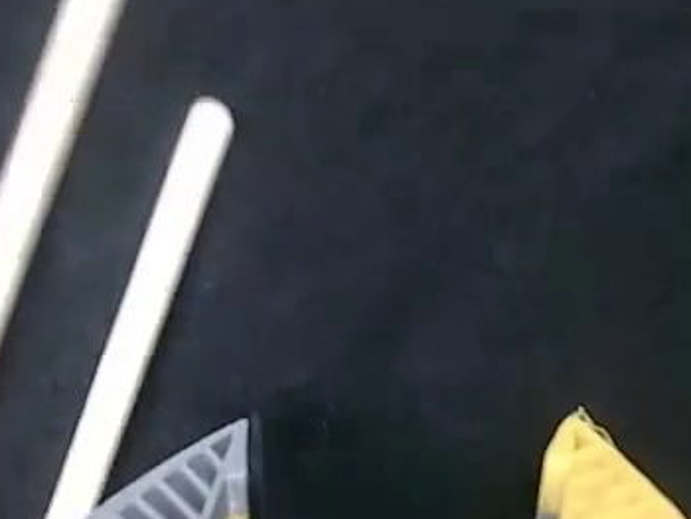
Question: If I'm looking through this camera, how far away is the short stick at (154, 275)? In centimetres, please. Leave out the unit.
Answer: 12.5

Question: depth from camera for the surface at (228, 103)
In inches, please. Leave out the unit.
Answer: 5.0

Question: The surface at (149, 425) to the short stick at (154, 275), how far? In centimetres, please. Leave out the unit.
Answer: 2.1

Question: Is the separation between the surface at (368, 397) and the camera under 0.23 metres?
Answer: yep

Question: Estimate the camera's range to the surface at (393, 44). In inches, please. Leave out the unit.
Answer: 5.1

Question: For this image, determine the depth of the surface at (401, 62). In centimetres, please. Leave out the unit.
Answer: 12.9

